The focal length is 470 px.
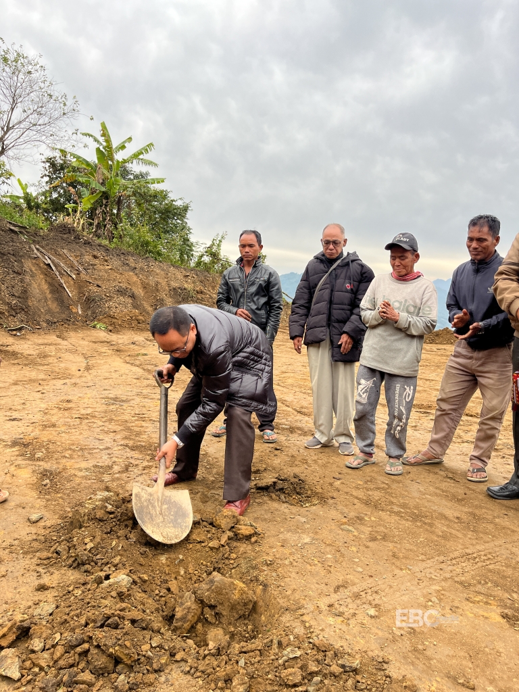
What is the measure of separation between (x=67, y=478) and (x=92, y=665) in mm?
1794

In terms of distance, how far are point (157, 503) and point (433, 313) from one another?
2.48 metres

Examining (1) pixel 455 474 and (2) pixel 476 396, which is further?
(2) pixel 476 396

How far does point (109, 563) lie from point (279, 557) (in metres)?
0.88

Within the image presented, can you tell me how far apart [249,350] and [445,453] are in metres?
2.27

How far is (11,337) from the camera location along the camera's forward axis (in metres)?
9.90

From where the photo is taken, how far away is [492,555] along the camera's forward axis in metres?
2.72

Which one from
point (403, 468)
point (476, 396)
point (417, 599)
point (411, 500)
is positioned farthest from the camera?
point (476, 396)

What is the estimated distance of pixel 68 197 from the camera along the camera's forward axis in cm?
2245

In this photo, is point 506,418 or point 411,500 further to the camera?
point 506,418

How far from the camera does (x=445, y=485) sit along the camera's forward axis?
3709mm

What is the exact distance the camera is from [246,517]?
300cm

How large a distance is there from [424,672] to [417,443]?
317 centimetres

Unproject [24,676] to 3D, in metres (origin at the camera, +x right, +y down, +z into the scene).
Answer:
(-0.88, 1.24, 1.78)

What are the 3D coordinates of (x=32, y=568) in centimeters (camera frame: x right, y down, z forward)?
(-114, 112, 238)

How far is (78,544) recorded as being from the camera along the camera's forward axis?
253 centimetres

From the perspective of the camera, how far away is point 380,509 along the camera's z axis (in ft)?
10.6

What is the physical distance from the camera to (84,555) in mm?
2420

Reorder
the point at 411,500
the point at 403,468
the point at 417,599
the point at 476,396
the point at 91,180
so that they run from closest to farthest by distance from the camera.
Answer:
the point at 417,599 < the point at 411,500 < the point at 403,468 < the point at 476,396 < the point at 91,180

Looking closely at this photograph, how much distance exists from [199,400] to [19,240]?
12.1 meters

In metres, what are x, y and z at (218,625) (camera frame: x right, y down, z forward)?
(-0.18, 1.25, 2.12)

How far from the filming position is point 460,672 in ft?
6.04

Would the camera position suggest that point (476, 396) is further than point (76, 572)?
Yes
